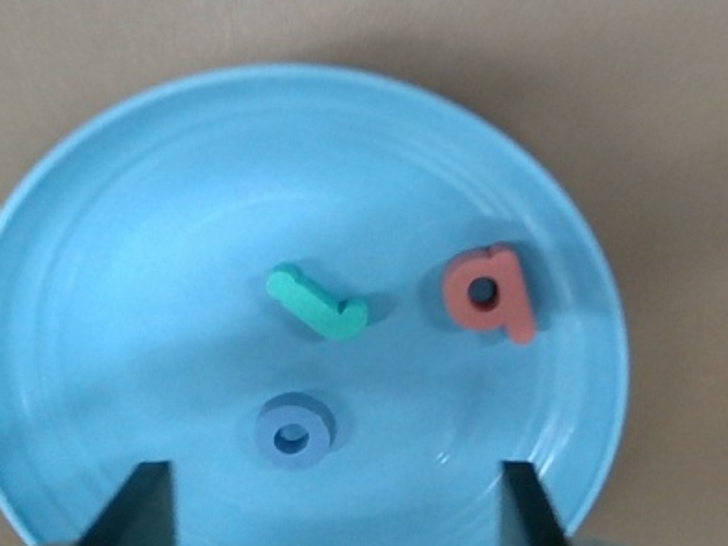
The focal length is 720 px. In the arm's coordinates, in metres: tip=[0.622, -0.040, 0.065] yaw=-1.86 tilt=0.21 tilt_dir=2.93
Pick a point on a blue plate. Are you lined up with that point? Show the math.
Blue plate: pixel (119, 304)
Where the gripper would land: (345, 352)
Error right in the image ≈ -0.069 m
Error up in the image ≈ 0.018 m
Image right, in the arm's axes = (cos(yaw), sin(yaw)) = (cos(-1.86), sin(-1.86)) = (-0.285, -0.958)
Image up, in the arm's axes = (-sin(yaw), cos(yaw)) = (0.958, -0.285)
Move = error right × image right + error up × image up = -0.069 × (-0.285, -0.958) + 0.018 × (0.958, -0.285) = (0.037, 0.061) m
New position = tip + move = (0.622, -0.040) + (0.037, 0.061) = (0.659, 0.021) m
Distance to move = √(0.037² + 0.061²) = 0.071 m
Lined up (within 0.02 m)? 0.071 ≥ 0.02, so no
